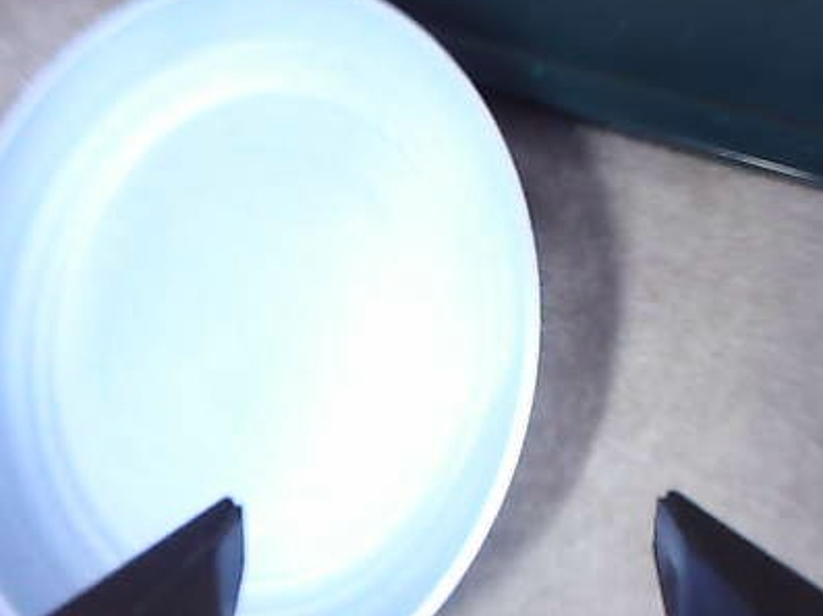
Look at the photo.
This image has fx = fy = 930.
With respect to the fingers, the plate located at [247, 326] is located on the left.
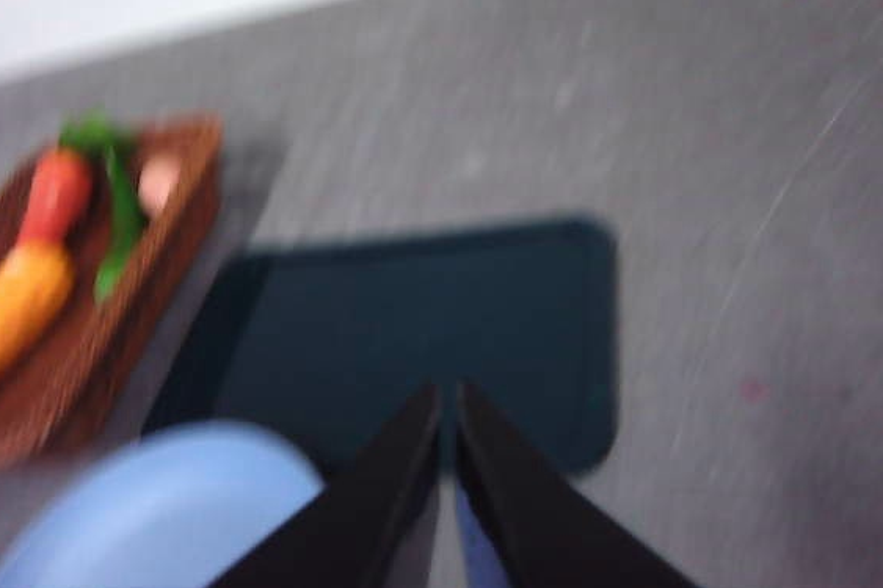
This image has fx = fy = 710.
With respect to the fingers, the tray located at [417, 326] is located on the left.
